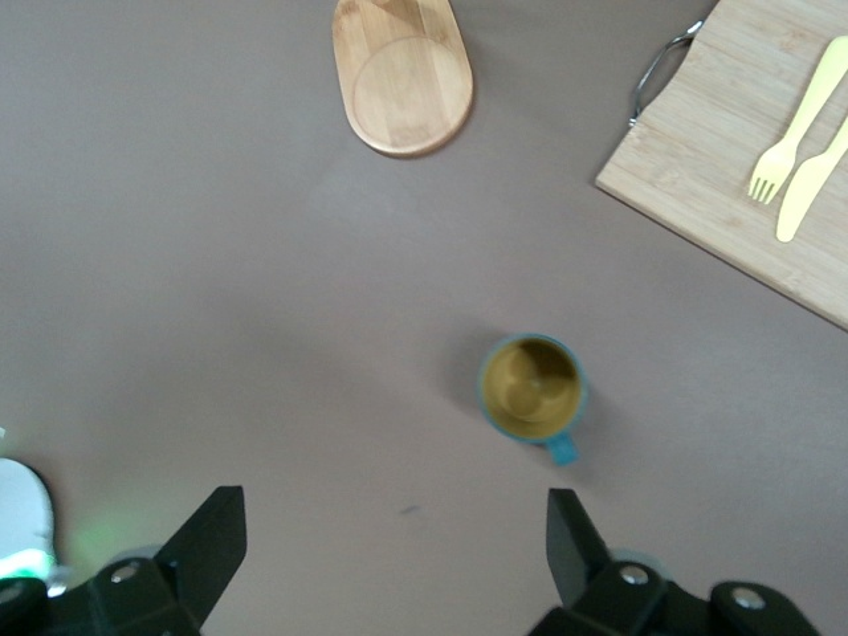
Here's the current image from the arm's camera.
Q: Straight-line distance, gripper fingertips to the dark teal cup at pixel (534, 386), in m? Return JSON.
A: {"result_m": 0.327}
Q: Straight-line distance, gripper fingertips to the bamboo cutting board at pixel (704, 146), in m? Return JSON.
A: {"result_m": 0.445}
